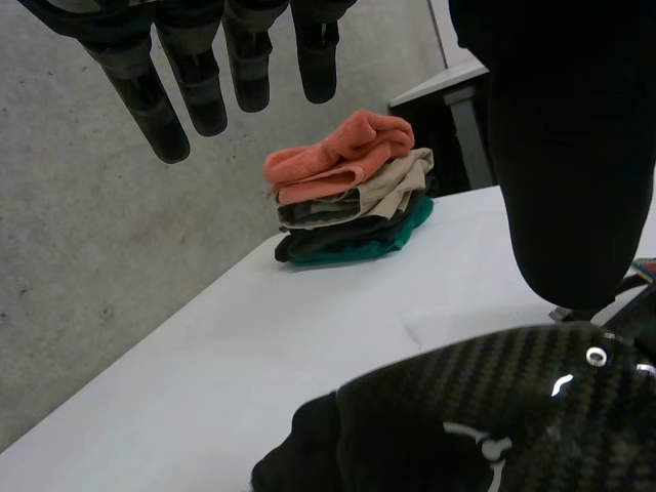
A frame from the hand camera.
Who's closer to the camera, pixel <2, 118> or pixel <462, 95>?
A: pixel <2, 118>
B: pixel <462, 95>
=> A
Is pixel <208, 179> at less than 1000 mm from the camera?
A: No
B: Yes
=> B
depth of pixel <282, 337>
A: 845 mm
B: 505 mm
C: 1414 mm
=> B
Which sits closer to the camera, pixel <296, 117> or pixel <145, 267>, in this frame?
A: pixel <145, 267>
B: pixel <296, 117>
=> A
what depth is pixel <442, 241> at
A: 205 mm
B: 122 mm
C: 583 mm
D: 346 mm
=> C
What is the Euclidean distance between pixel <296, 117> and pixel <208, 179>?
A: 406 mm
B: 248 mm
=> A
